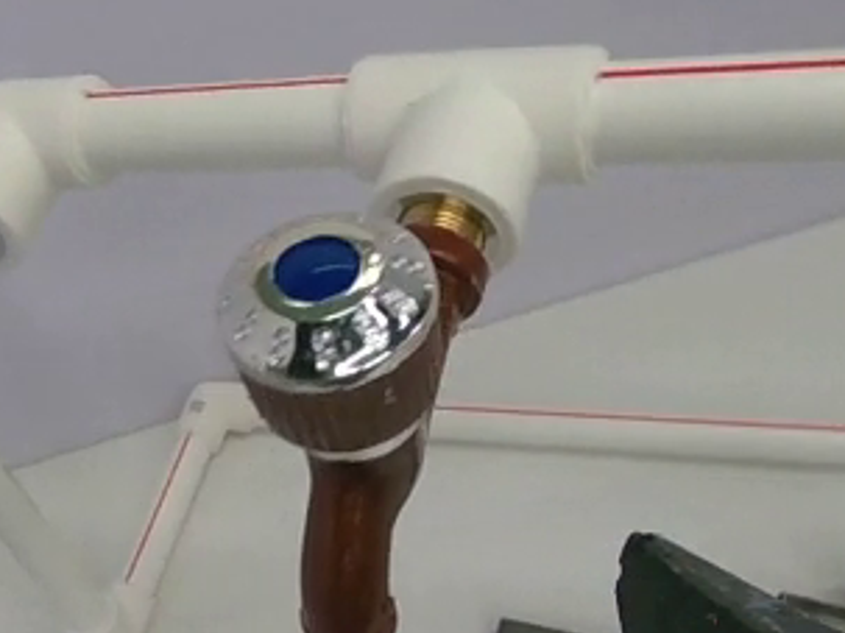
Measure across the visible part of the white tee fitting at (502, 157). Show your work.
Physical span ≈ 6.3 cm
Edge pixels: (349, 157), (589, 157)
Span in pixels = 589 - 349 = 240 px
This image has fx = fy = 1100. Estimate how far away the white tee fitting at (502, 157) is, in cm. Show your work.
Depth = focal length × physical span / span in pixels = 1100 × 6.3 / 240 = 28.9 cm
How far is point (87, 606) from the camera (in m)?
0.63
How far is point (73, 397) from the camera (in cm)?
76.9
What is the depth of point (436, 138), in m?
0.27
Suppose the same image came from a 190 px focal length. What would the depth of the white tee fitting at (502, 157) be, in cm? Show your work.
Depth = focal length × physical span / span in pixels = 190 × 6.3 / 240 = 5.0 cm
